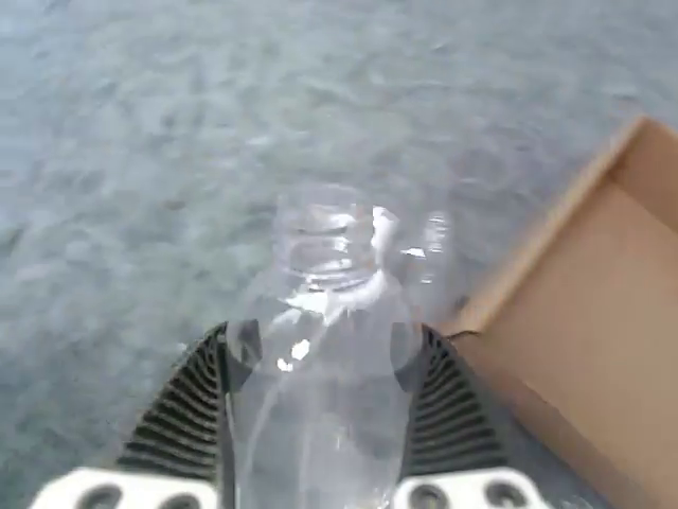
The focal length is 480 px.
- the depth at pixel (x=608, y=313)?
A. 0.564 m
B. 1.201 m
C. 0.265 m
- C. 0.265 m
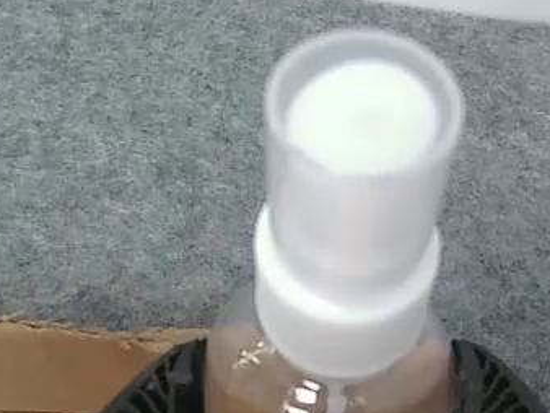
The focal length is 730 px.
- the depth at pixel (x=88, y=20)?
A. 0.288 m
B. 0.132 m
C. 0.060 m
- A. 0.288 m
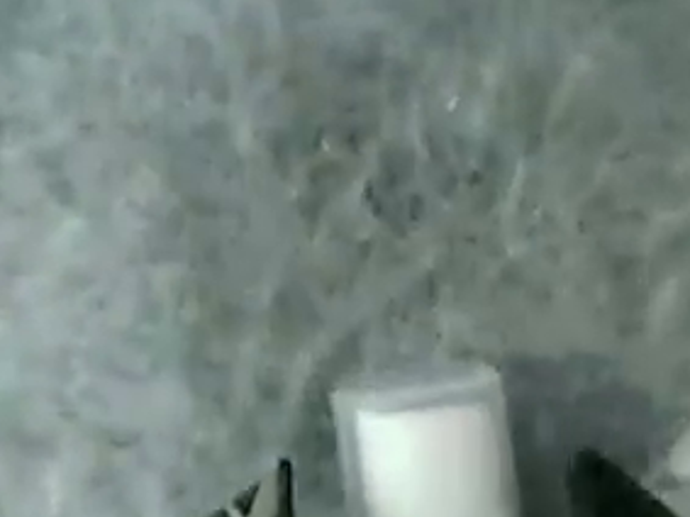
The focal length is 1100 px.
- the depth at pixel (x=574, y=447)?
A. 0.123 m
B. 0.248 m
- A. 0.123 m
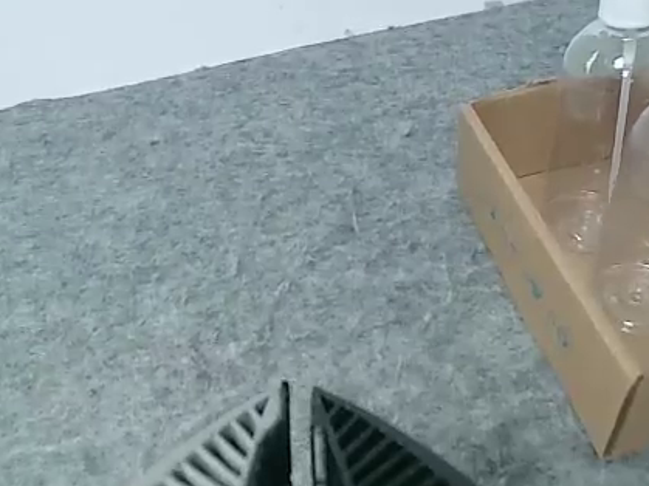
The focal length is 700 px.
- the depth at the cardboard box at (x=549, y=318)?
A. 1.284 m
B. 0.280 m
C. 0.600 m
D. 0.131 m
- B. 0.280 m
